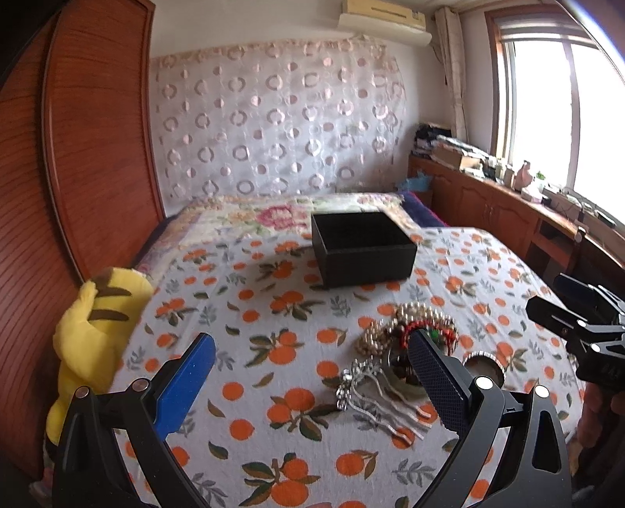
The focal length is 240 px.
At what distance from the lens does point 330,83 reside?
5.404 ft

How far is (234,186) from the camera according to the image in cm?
205.3

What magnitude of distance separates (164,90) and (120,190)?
1486 millimetres

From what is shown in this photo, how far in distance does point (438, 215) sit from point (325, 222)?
182.4cm

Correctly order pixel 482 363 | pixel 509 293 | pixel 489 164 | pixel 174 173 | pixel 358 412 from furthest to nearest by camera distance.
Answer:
1. pixel 174 173
2. pixel 489 164
3. pixel 509 293
4. pixel 482 363
5. pixel 358 412

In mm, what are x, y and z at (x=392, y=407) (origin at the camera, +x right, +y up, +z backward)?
(72, -127, -180)

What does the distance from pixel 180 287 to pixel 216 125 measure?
1.976m

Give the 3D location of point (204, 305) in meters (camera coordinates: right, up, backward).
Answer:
(-0.142, -0.052, -0.295)

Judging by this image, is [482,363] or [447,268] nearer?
[482,363]

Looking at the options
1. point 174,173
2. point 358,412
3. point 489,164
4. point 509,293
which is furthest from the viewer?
point 174,173

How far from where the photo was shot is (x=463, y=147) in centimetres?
142.3

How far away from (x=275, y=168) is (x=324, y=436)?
2156mm

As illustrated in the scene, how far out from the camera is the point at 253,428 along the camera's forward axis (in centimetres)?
16.7

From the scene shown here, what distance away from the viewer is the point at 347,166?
2.098 metres

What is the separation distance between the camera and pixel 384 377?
208 mm

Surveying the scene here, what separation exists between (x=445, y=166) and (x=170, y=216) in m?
2.018

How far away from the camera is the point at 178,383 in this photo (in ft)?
0.225

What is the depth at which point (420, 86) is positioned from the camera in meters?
1.686

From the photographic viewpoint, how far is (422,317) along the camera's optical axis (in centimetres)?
25.3

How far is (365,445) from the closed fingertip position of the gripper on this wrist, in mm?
122

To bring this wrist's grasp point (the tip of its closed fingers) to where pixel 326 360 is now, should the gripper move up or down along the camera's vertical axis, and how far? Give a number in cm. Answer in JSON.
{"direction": "down", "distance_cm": 6.0}

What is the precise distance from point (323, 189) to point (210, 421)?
2.225m

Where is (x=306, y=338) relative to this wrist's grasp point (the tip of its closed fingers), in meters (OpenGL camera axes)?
(-0.006, -0.044, -0.122)

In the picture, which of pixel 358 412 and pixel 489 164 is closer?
pixel 358 412

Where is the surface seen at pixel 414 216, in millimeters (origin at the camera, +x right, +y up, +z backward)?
(581, 281, -1262)

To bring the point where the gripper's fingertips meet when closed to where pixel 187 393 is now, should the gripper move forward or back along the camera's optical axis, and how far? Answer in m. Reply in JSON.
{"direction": "back", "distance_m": 0.057}

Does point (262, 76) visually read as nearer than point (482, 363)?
No
